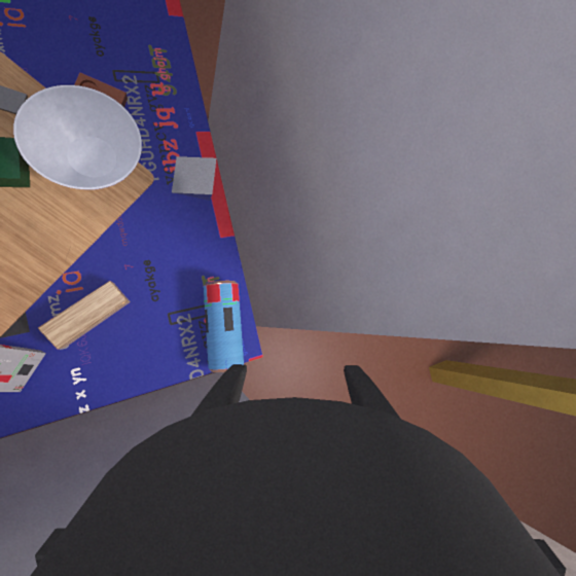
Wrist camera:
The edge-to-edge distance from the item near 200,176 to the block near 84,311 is 0.167 metres.
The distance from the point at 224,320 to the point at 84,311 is 0.184 metres.
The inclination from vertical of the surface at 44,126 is 38 deg.
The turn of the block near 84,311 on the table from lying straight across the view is 40 deg.
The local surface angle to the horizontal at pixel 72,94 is 64 deg.
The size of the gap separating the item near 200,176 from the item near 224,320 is 0.142 metres.
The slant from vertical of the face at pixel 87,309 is 90 deg.
